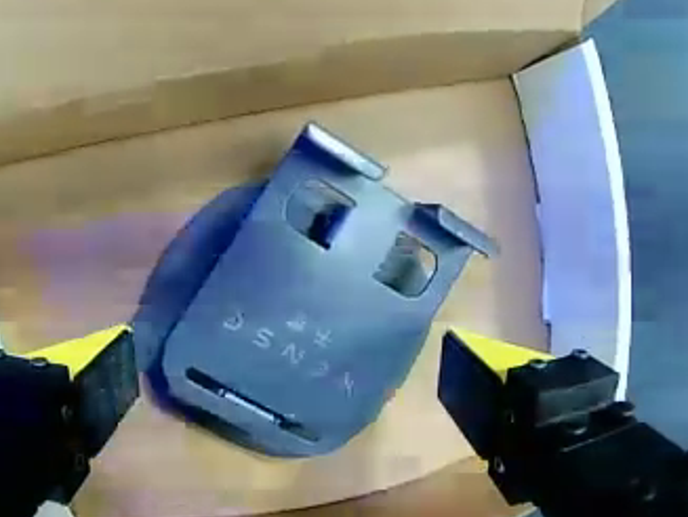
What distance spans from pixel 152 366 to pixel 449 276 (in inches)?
3.55

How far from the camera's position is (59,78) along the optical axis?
7.3cm

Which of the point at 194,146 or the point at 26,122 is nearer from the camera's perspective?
the point at 26,122

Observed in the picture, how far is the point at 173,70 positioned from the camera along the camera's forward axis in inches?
3.20

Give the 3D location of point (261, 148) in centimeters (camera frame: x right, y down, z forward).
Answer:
(-2.3, -3.1, 12.2)

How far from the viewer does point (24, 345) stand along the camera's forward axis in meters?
0.116

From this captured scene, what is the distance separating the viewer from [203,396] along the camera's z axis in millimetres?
110

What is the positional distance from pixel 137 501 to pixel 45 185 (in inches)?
4.48

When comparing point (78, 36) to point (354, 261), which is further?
point (354, 261)

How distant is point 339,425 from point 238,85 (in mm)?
94

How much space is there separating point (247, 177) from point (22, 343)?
3.68 inches

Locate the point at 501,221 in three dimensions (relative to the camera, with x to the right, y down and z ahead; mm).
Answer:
(52, -11, 140)

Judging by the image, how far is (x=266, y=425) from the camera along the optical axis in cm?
11.5

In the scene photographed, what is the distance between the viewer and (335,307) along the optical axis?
0.113 m

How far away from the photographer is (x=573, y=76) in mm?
106

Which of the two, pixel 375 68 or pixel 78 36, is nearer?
pixel 78 36

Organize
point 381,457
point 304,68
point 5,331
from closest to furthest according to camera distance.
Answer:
point 304,68, point 5,331, point 381,457

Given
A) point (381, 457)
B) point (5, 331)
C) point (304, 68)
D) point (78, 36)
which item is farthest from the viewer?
point (381, 457)

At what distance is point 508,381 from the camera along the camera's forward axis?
7.8 centimetres

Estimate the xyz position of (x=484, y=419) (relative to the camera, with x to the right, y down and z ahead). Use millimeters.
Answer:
(30, 35, 87)

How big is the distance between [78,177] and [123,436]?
8.5 cm

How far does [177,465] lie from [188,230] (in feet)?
0.266

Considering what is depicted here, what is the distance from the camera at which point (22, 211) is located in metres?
0.110
